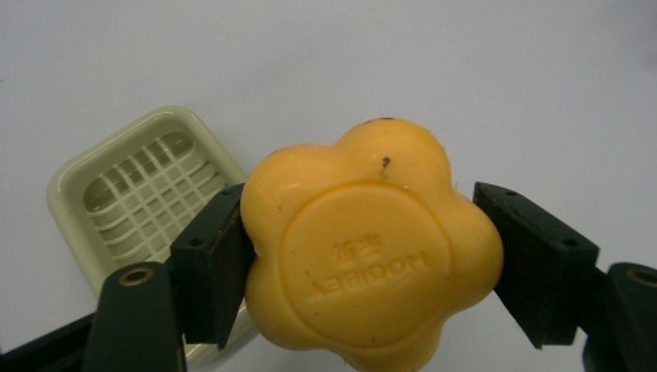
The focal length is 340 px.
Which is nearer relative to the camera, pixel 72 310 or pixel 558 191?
pixel 72 310

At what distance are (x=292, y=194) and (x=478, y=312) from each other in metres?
0.15

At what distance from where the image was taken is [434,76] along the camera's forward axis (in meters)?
0.23

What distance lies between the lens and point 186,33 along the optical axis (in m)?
0.25

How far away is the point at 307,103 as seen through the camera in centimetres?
22.3

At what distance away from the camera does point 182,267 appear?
0.07 meters

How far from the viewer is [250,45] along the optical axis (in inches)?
9.53

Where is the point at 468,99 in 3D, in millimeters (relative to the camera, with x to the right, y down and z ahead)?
(95, -57, 225)

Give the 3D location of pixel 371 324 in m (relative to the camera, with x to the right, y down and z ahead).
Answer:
(0.009, 0.030, 0.071)

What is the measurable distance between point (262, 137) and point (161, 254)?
9.0 centimetres

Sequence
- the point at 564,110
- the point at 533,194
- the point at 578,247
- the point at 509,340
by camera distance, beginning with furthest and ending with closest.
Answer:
the point at 564,110 > the point at 533,194 > the point at 509,340 > the point at 578,247

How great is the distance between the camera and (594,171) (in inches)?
8.05

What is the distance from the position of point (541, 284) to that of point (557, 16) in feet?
0.90

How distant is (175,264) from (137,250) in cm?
12.6

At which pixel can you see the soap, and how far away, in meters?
[369, 242], 0.069 meters

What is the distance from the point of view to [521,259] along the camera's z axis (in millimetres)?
74

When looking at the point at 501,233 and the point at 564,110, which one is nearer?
the point at 501,233

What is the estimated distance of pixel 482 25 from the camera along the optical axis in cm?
25.1
